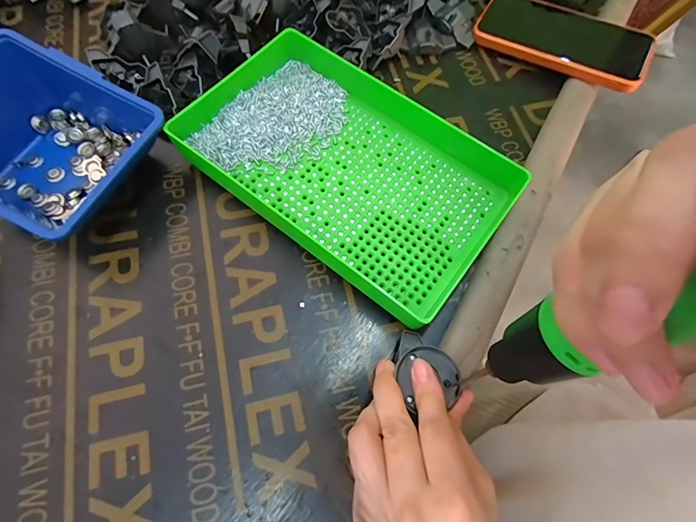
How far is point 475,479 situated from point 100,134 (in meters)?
0.377

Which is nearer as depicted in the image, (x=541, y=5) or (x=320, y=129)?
(x=320, y=129)

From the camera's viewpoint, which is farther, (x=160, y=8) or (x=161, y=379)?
(x=160, y=8)

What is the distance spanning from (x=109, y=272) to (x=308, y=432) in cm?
18.8

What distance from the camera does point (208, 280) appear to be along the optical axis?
11.05 inches

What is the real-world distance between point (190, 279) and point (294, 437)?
0.136 metres

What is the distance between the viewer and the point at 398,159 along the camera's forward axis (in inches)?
12.31

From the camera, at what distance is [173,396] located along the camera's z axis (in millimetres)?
249

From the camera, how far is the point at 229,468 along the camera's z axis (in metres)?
0.234

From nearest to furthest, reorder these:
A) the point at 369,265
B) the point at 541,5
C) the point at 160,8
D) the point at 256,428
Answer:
1. the point at 256,428
2. the point at 369,265
3. the point at 160,8
4. the point at 541,5

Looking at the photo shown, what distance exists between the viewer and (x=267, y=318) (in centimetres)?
27.2

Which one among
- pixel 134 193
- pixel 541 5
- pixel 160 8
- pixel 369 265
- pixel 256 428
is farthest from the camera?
pixel 541 5

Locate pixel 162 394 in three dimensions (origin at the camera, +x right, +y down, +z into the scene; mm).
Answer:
(-124, 89, 250)

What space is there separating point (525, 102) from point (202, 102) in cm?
29.9

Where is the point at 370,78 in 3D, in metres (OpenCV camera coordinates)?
(0.019, -0.151, 0.308)

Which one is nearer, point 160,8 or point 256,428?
point 256,428

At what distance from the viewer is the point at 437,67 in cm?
37.1

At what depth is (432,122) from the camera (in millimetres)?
302

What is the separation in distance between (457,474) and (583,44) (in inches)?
17.69

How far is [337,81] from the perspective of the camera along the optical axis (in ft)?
1.098

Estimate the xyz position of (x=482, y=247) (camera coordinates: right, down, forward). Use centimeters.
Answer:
(10.3, -1.1, 28.8)

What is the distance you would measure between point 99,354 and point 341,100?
27.5 centimetres

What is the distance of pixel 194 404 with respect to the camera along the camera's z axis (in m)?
0.248
